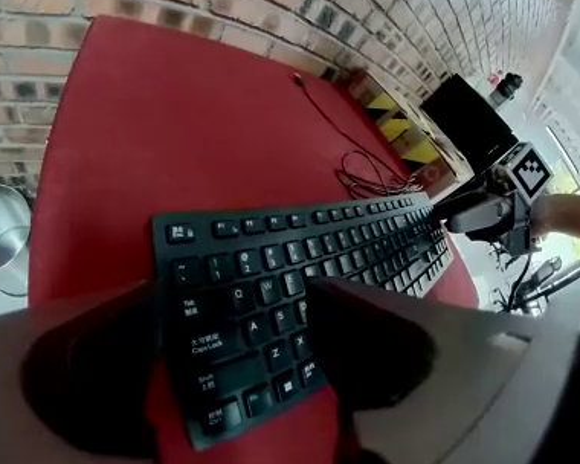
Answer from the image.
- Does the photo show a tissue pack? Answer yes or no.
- No
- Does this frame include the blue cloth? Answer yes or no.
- No
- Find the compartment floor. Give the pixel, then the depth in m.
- Compartment floor not visible
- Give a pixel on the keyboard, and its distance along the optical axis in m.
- [286, 273], 0.15 m
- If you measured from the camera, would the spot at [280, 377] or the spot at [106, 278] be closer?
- The spot at [106, 278]
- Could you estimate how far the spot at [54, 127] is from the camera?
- 0.10 m
